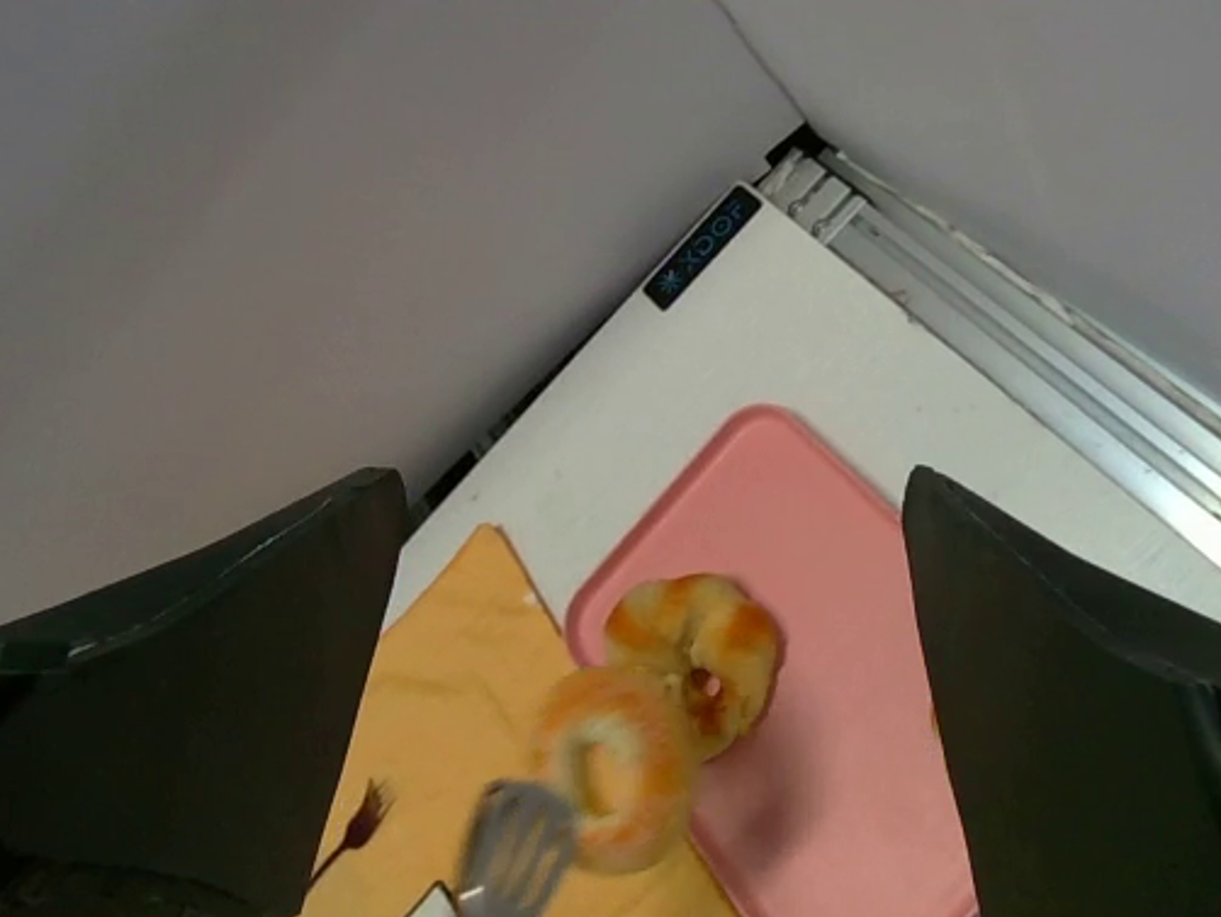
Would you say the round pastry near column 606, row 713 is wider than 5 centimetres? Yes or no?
Yes.
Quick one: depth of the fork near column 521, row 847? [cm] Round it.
45 centimetres.
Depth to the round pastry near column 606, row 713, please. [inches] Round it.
18 inches.
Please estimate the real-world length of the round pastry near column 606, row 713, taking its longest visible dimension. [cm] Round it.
10 centimetres.
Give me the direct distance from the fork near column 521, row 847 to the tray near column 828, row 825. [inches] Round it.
7 inches.
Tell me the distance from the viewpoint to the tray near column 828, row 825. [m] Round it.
0.53 metres.
